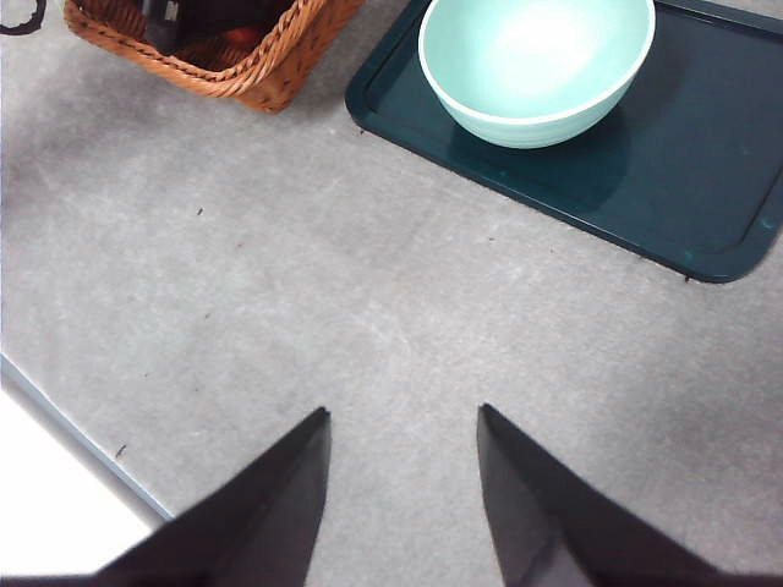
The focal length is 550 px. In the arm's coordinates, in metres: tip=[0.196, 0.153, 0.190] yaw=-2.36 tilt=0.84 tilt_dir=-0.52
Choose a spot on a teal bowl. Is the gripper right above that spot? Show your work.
Teal bowl: pixel (526, 72)
Going straight down, the gripper lands at: (497, 491)
Gap right in the image ≈ 0.036 m
Gap up in the image ≈ 0.241 m
Image right, in the arm's axes = (cos(yaw), sin(yaw)) = (cos(-2.36), sin(-2.36)) = (-0.710, -0.704)
Image up, in the arm's axes = (-sin(yaw), cos(yaw)) = (0.704, -0.710)
Move = gap right * image right + gap up * image up = 0.036 * (-0.710, -0.704) + 0.241 * (0.704, -0.710) = (0.144, -0.196) m
Goal = tip + move = (0.196, 0.153) + (0.144, -0.196) = (0.340, -0.043) m
Length of the move = sqrt(0.144^2 + (-0.196)^2) = 0.243 m
Lined up (within 0.02 m)? 0.243 >= 0.02, so no
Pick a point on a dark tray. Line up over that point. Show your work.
Dark tray: pixel (675, 180)
Going straight down, the gripper lands at: (497, 491)
Gap right in the image ≈ 0.107 m
Gap up in the image ≈ 0.156 m
Image right, in the arm's axes = (cos(yaw), sin(yaw)) = (cos(-2.36), sin(-2.36)) = (-0.710, -0.704)
Image up, in the arm's axes = (-sin(yaw), cos(yaw)) = (0.704, -0.710)
Move = gap right * image right + gap up * image up = 0.107 * (-0.710, -0.704) + 0.156 * (0.704, -0.710) = (0.034, -0.186) m
Goal = tip + move = (0.196, 0.153) + (0.034, -0.186) = (0.230, -0.033) m
Length of the move = sqrt(0.034^2 + (-0.186)^2) = 0.189 m
Lined up before the move (within 0.02 m)? 0.189 >= 0.02, so no
